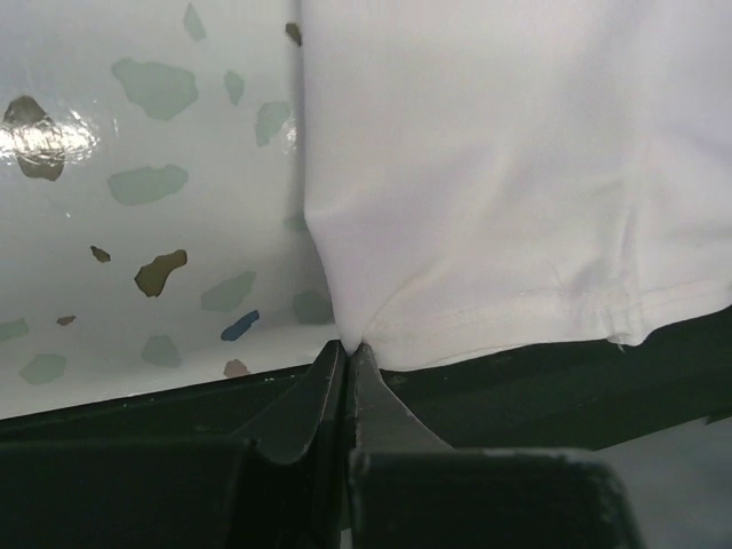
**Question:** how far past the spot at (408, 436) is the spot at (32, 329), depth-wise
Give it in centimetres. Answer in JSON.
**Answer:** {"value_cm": 5.9}

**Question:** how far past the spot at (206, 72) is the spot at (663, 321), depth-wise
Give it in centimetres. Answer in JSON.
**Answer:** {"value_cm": 8.4}

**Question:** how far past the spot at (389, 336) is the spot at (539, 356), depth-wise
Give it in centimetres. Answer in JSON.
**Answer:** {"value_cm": 6.2}

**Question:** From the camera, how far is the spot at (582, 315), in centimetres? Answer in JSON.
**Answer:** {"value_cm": 18.6}

